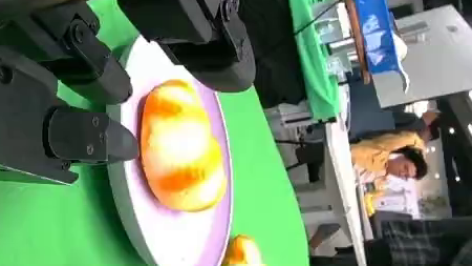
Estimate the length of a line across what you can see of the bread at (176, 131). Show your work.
Actual size ≈ 9.7 cm
Opposite edges: (167, 82), (192, 211)
Size in pixels = √((192 − 167)² + (211 − 82)²) = 131 px
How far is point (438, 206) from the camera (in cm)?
450.2
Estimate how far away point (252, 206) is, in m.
0.518
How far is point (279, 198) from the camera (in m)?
0.660
